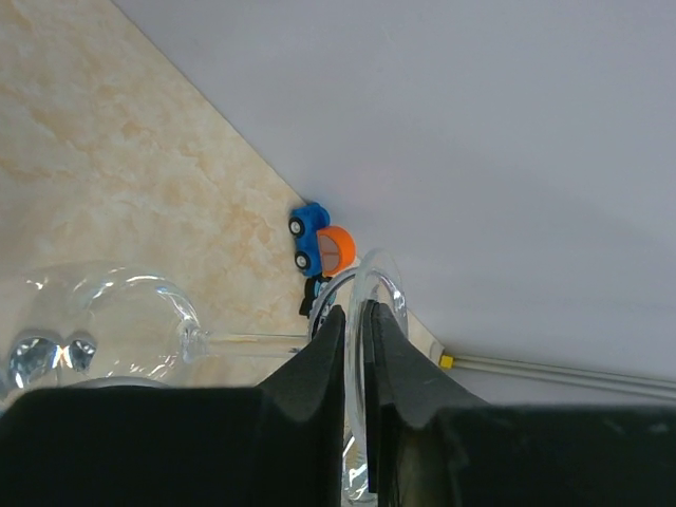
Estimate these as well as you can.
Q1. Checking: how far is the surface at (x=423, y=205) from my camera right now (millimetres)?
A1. 585 mm

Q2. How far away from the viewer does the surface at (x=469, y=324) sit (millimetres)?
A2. 910 mm

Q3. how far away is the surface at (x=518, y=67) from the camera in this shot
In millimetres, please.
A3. 364 mm

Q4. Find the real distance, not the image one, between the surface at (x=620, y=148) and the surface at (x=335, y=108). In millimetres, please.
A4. 277 mm

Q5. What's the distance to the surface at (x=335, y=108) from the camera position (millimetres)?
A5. 476 mm

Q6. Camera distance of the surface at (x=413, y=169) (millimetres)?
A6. 526 mm

